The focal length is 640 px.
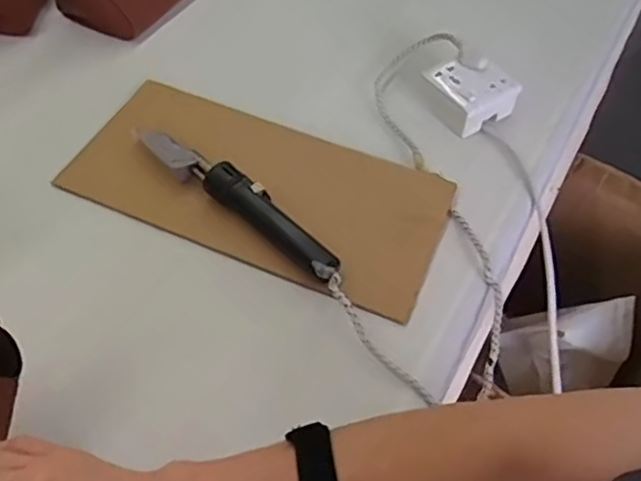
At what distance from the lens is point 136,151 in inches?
26.85

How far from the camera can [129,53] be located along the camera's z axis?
0.841 metres

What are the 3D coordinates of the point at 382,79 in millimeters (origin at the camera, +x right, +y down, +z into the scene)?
(76, -199, 782)

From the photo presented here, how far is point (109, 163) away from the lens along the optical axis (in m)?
0.676

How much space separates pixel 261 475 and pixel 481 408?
126 mm

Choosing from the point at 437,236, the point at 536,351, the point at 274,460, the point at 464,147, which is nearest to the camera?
the point at 274,460

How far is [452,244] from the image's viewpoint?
641 mm

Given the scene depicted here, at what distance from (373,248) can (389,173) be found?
0.273 feet

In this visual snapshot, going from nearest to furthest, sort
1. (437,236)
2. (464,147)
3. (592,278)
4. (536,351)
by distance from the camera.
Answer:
(437,236) → (464,147) → (536,351) → (592,278)

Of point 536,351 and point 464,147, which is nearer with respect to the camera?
point 464,147

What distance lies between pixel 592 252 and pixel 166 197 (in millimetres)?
713

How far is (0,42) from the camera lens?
2.748 ft

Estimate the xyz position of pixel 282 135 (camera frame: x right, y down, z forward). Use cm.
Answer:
(-4.4, -12.0, 72.8)

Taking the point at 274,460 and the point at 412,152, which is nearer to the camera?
the point at 274,460

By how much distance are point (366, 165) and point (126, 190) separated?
0.839 feet

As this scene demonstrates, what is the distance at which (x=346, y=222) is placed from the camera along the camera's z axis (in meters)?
0.693

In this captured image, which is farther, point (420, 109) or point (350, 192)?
point (420, 109)

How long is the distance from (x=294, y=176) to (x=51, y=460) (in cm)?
41.0

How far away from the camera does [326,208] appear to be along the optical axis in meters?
0.696

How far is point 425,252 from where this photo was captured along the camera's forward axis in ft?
2.232

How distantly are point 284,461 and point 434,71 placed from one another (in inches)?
22.22

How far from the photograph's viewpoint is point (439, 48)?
2.586 ft

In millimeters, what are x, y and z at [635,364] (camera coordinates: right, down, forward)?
(531, 208, 1069)
